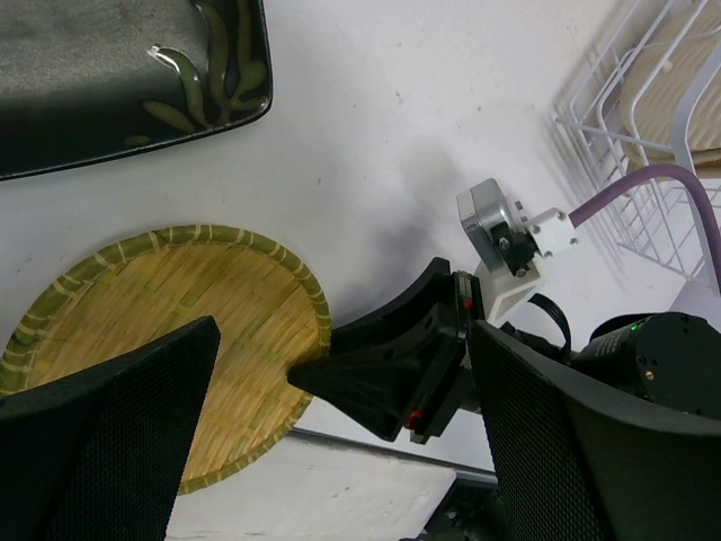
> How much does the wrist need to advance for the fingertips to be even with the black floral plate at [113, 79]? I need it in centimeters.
Around 10.0 centimeters to go.
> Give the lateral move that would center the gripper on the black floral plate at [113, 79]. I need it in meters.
My estimate is 0.100 meters to the left.
